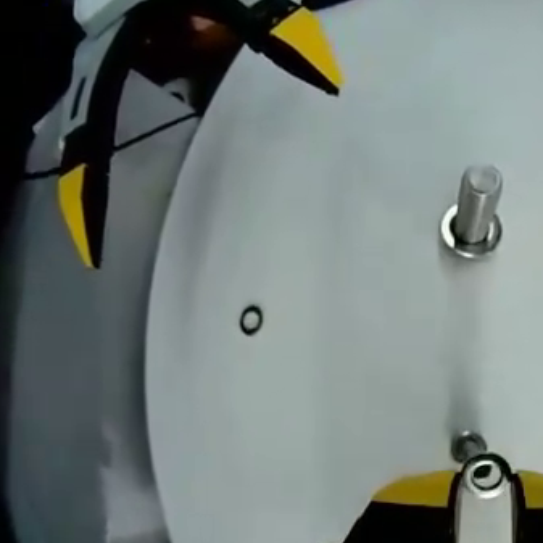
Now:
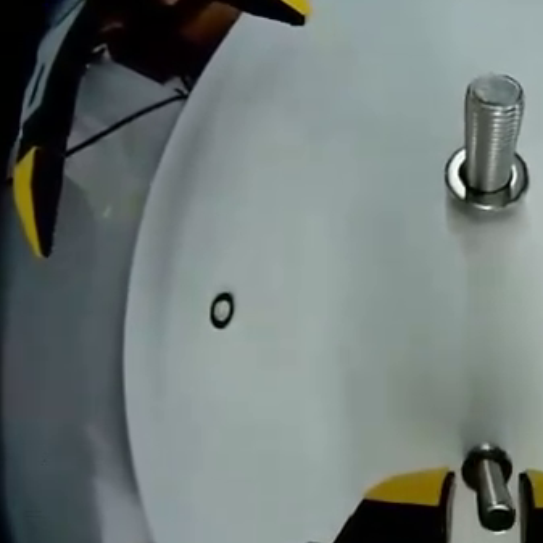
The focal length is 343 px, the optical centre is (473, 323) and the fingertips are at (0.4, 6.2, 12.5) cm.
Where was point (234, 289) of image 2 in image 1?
[261, 302]
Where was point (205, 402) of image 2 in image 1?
[232, 399]
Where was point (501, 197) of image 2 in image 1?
[481, 247]
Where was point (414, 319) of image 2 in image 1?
[413, 341]
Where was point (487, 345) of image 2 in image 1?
[469, 364]
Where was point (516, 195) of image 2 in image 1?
[492, 245]
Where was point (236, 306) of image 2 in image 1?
[264, 318]
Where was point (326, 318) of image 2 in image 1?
[341, 334]
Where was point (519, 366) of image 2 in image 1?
[494, 382]
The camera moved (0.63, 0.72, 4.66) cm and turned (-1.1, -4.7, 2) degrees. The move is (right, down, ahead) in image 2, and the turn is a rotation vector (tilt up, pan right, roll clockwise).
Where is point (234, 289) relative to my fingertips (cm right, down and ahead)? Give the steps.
Same point in image 1: (261, 302)
Lens distortion: too large to triangulate
Estimated depth ≈ 14.4 cm
Right of the camera ≈ -12.3 cm
Down from the camera ≈ -1.8 cm
Offset = (right, down, depth) - fingertips = (-12.3, -1.8, 14.4) - (0.4, 6.2, 12.5) = (-12.7, -8.0, 1.9) cm
Would closing now pinch that exact spot? no
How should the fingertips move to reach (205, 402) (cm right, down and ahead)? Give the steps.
Same point in image 1: (232, 399)
Lens distortion: too large to triangulate
Estimated depth ≈ 13.5 cm
Right of the camera ≈ -14.0 cm
Down from the camera ≈ 4.1 cm
Offset = (right, down, depth) - fingertips = (-14.0, 4.1, 13.5) - (0.4, 6.2, 12.5) = (-14.4, -2.1, 1.0) cm
Would closing now pinch that exact spot? no
